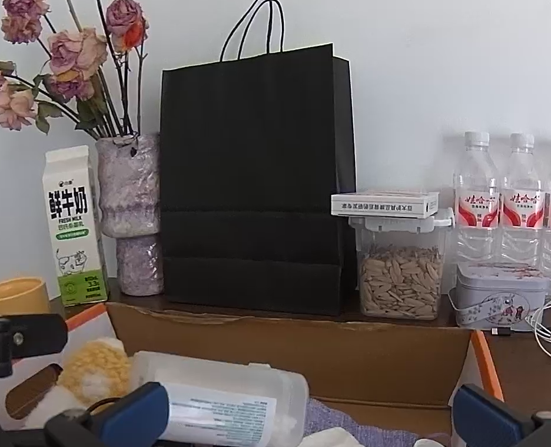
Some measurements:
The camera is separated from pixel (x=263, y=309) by 557mm.
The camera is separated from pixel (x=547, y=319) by 434mm.
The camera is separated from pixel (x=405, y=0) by 543mm.
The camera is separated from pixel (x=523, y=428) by 78mm.
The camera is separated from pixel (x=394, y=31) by 557mm.
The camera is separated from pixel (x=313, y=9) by 590mm.
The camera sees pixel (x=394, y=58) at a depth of 564mm.
